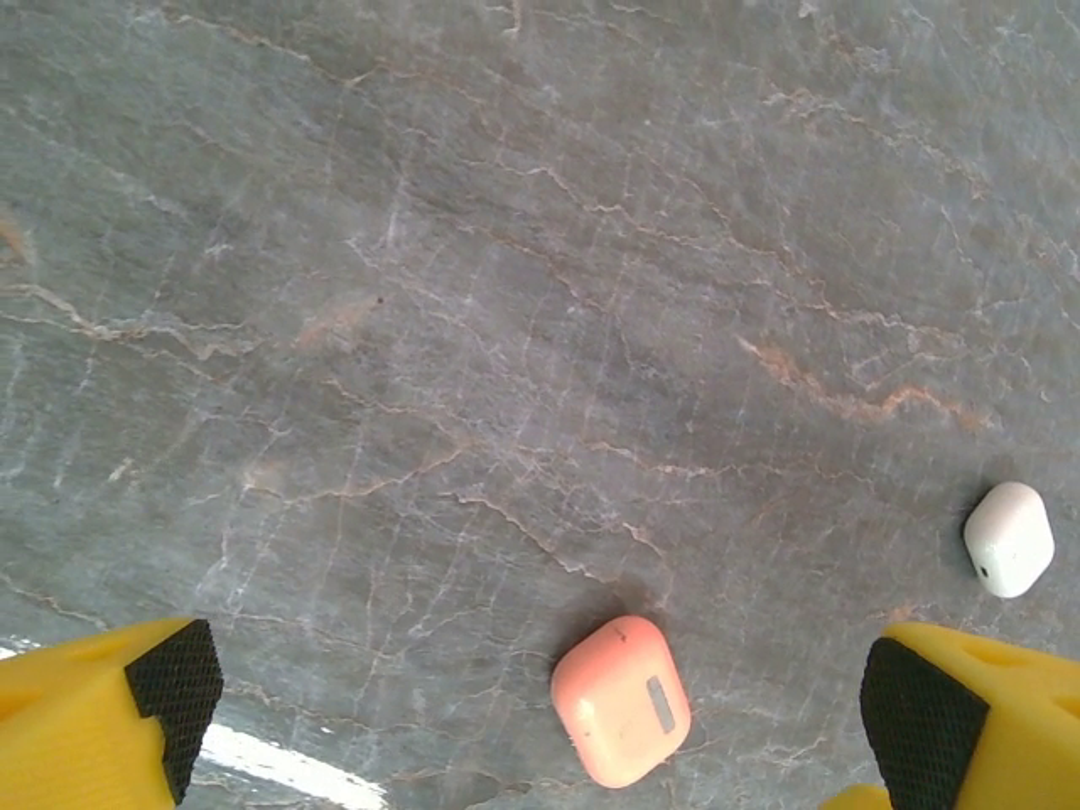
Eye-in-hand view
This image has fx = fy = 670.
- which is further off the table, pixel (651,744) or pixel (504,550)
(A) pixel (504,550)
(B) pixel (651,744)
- B
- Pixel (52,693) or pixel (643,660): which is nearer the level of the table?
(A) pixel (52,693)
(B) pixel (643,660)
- B
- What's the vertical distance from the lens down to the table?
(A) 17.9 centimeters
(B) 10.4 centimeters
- A
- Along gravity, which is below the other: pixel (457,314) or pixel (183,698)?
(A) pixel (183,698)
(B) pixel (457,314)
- B
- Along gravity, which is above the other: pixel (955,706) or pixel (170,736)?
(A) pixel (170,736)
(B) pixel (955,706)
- B
